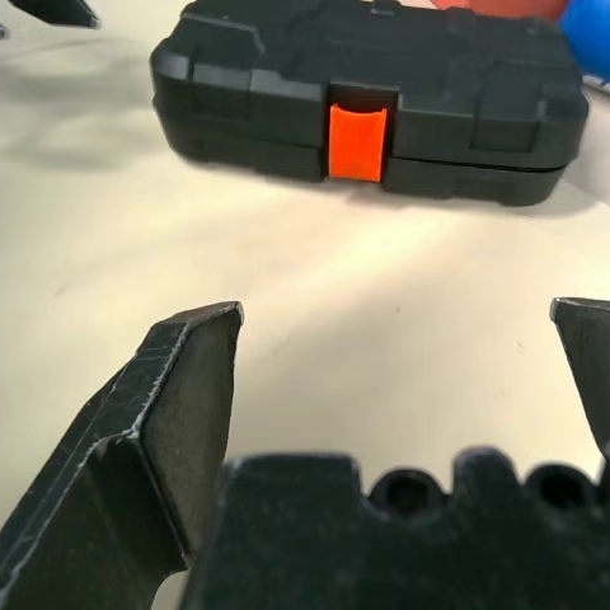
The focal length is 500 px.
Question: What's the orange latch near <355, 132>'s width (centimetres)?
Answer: 2.5 centimetres, roughly.

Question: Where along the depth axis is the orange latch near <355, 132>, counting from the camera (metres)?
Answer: Maybe 0.225 metres.

